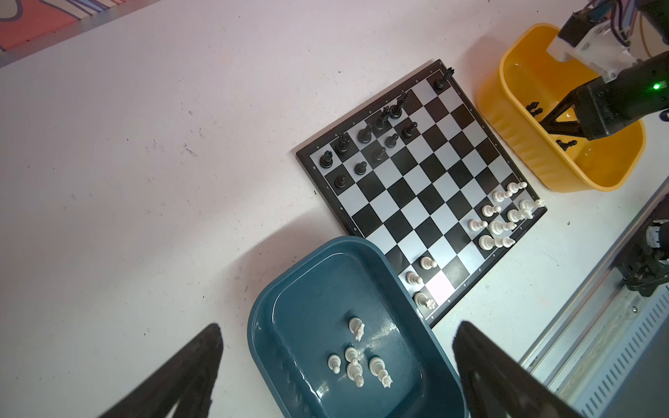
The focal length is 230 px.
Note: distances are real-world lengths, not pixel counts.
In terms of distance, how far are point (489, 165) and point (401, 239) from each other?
0.605 feet

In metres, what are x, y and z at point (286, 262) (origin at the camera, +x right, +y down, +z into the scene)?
(-0.065, 0.070, 0.309)

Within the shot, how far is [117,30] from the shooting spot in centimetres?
32.6

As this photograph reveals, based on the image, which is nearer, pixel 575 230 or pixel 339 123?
pixel 339 123

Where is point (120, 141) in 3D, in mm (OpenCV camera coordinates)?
(-279, -77, 303)

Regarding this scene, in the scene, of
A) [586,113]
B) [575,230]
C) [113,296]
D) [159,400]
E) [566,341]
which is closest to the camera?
[159,400]

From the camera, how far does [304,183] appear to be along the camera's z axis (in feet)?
1.081

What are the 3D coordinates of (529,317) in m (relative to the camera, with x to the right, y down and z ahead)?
(0.292, 0.159, 0.352)

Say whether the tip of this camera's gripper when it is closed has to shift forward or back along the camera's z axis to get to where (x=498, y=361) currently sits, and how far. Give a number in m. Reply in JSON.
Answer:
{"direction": "back", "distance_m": 0.023}

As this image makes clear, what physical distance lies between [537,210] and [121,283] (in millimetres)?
579

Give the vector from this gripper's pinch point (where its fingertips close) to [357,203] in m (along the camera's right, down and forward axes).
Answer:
(0.030, -0.054, 0.226)

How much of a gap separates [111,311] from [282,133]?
287mm

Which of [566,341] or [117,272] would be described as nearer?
[117,272]

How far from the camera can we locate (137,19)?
33.3 cm

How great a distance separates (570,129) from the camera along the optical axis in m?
0.347

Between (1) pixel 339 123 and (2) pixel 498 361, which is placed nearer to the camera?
(2) pixel 498 361

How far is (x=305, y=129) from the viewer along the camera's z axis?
343mm

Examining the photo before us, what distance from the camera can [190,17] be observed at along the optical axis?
34.5 cm

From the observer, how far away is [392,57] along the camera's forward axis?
387mm

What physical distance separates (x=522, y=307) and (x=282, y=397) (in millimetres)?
358

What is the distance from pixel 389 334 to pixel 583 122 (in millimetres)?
364

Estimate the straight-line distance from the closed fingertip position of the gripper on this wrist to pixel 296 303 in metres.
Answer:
0.220

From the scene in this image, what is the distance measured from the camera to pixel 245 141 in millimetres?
327

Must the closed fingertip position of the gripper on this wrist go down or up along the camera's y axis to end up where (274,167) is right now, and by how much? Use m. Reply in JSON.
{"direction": "up", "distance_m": 0.101}

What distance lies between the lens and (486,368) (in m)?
0.071

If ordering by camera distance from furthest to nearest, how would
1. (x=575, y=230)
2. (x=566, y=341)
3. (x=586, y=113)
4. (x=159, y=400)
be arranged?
(x=575, y=230) → (x=566, y=341) → (x=586, y=113) → (x=159, y=400)

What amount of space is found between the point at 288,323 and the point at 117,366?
0.192 meters
